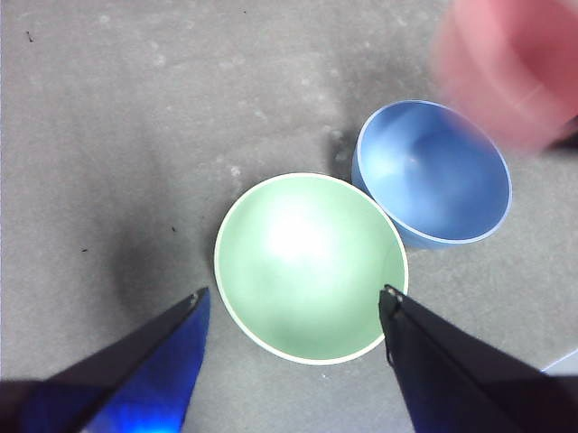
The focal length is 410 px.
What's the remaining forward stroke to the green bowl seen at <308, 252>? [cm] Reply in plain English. In the pointing direction, the distance still to close between the jaws and the green bowl seen at <308, 252> is 23 centimetres.
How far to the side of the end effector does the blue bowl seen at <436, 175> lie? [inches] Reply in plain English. For the fingers to line up with the blue bowl seen at <436, 175>, the hand should shift 6 inches to the right.
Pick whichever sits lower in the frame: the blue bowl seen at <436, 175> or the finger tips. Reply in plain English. In the frame, the finger tips appear lower than the blue bowl seen at <436, 175>.
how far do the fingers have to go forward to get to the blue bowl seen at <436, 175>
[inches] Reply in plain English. The along-axis distance from the fingertips to the blue bowl seen at <436, 175> works out to 12 inches.
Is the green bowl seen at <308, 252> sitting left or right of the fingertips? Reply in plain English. Relative to the gripper, the green bowl seen at <308, 252> is on the right.
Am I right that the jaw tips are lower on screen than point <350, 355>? No.
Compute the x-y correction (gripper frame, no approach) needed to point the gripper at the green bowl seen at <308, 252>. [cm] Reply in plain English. The in-plane displacement from the gripper axis to the green bowl seen at <308, 252> amounts to 1 centimetre to the right and 9 centimetres down.
